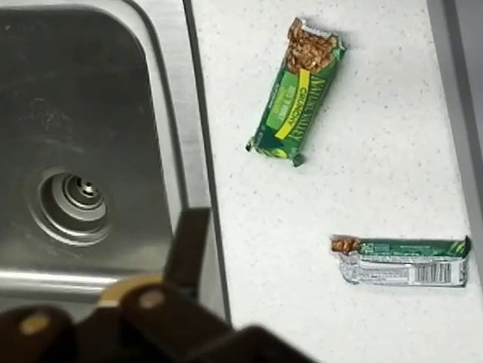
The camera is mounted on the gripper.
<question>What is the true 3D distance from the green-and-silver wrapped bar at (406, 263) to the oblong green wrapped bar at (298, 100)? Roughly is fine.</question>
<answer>20 centimetres</answer>
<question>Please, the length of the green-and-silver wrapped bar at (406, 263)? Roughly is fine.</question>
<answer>12 centimetres</answer>
